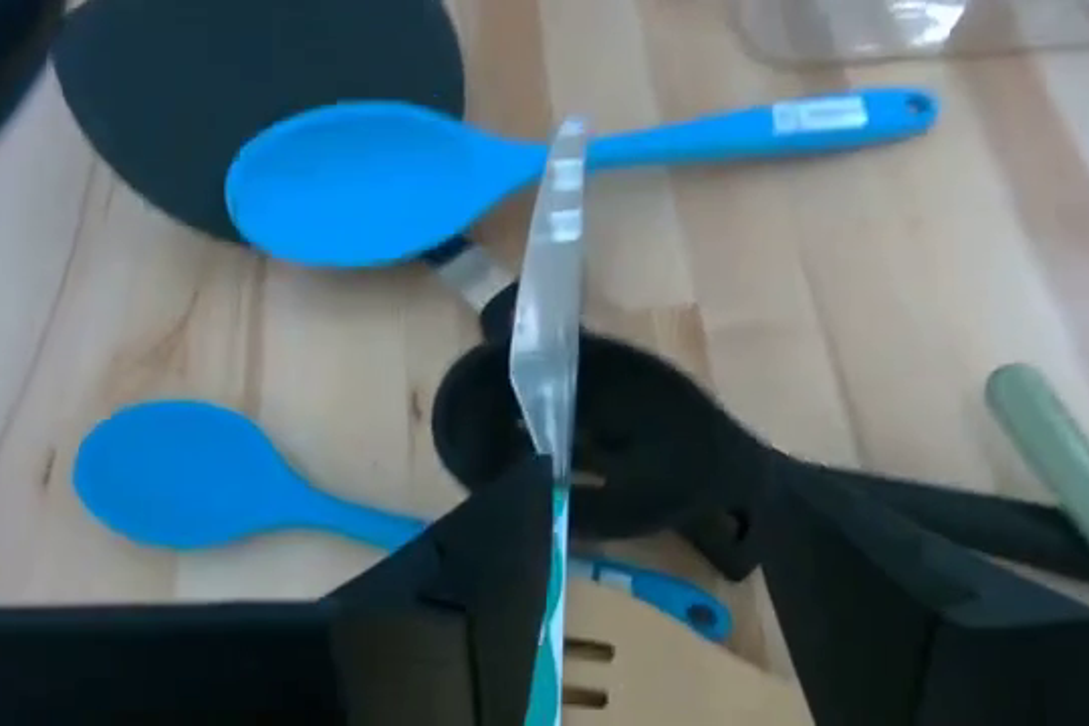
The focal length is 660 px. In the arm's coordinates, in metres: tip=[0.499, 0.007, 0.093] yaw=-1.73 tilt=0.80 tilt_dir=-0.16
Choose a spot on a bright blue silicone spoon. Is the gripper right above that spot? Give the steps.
Bright blue silicone spoon: pixel (368, 178)
Going straight down, the gripper lands at: (635, 568)
Gap right in the image ≈ -0.090 m
Gap up in the image ≈ 0.126 m
Image right, in the arm's axes = (cos(yaw), sin(yaw)) = (cos(-1.73), sin(-1.73)) = (-0.159, -0.987)
Image up, in the arm's axes = (-sin(yaw), cos(yaw)) = (0.987, -0.159)
Move = gap right * image right + gap up * image up = -0.090 * (-0.159, -0.987) + 0.126 * (0.987, -0.159) = (0.139, 0.069) m
Target = tip + move = (0.499, 0.007) + (0.139, 0.069) = (0.638, 0.076) m
Length of the move = sqrt(0.139^2 + 0.069^2) = 0.155 m
Lined up (within 0.02 m)? 0.155 >= 0.02, so no
